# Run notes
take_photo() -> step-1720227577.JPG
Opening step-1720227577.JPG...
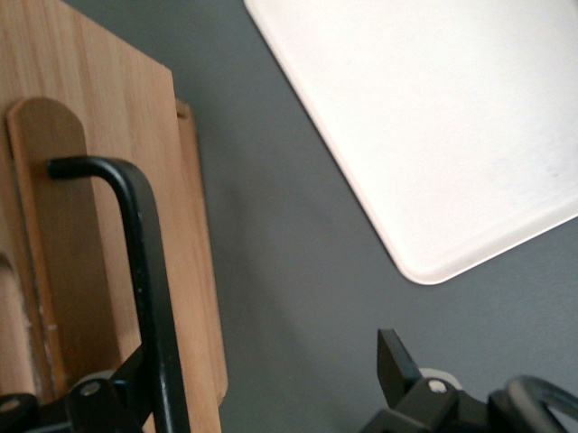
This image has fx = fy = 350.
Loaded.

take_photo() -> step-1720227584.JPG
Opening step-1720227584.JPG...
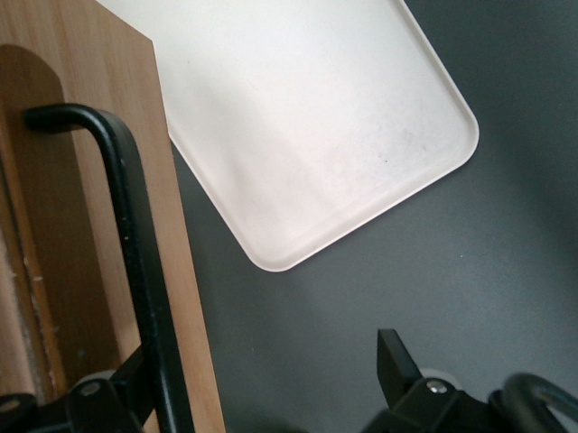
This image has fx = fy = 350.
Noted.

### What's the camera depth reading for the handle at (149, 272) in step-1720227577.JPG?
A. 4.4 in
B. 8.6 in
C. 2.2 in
A.

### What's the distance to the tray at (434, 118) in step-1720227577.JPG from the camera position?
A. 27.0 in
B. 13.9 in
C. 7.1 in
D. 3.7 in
B.

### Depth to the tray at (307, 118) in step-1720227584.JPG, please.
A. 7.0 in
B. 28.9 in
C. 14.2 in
C.

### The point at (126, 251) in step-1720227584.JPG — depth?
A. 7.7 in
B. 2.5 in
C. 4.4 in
C.

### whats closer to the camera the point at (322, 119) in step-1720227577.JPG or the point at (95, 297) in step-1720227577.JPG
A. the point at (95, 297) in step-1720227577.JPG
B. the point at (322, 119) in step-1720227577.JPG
A.

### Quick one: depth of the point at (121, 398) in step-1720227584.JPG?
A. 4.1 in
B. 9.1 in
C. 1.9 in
A.

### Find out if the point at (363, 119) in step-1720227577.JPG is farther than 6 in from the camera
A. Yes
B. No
A.

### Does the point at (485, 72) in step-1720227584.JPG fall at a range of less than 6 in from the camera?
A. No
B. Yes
A.

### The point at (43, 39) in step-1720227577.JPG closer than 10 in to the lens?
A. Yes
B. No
A.

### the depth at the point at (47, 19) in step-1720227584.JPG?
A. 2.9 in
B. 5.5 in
B.

